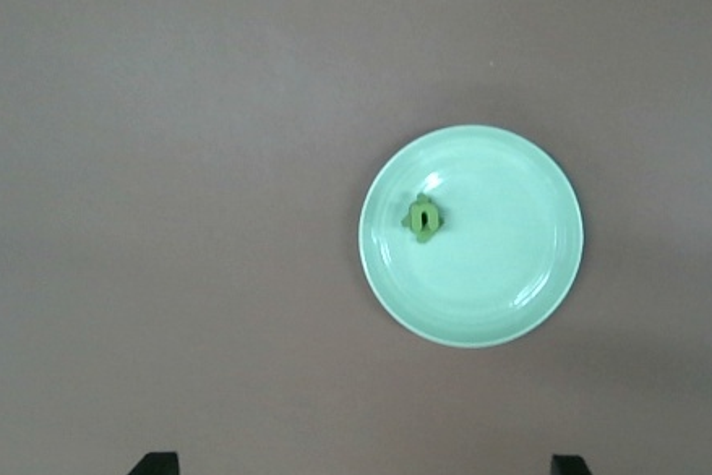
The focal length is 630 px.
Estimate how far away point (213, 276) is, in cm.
61.9
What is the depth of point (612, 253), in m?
0.58
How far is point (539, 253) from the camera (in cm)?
58.1
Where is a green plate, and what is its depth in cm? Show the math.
Position in the image: (472, 286)
Edges: (359, 235), (583, 235)
Span in the image = 583 - 359 = 224 px
Actual span ~ 20.0 cm
Depth = focal length * actual span / span in the image = 630 * 20.0 / 224 = 56.2 cm
